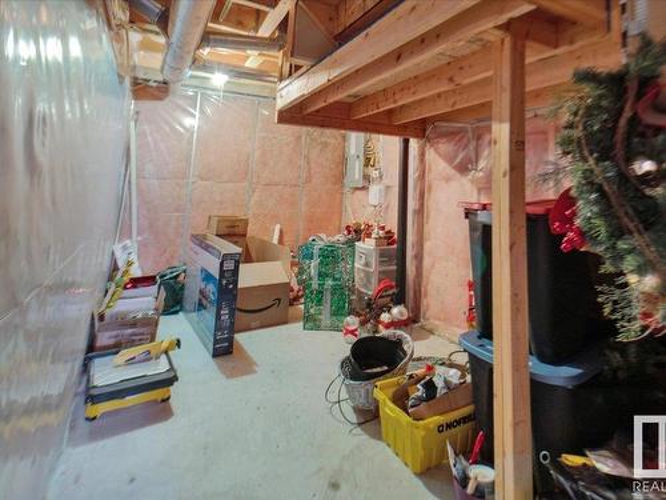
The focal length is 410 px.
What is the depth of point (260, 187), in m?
4.005
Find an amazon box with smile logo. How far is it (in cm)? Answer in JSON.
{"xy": [263, 286], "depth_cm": 286.9}
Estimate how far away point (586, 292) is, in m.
1.413
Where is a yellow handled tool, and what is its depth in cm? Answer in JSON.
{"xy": [145, 352], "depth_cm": 199.6}
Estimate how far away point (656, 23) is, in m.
1.258
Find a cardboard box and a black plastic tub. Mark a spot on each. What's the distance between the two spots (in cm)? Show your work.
Cardboard box: at (212, 291), depth ~ 249.0 cm
Black plastic tub: at (545, 287), depth ~ 136.5 cm
Gap across the image ~ 144.0 cm
Depth gap = 249.0 - 136.5 = 112.5 cm
Total distance = sqrt(gap across the image**2 + depth gap**2) = sqrt(144.0**2 + 112.5**2) = 182.7 cm
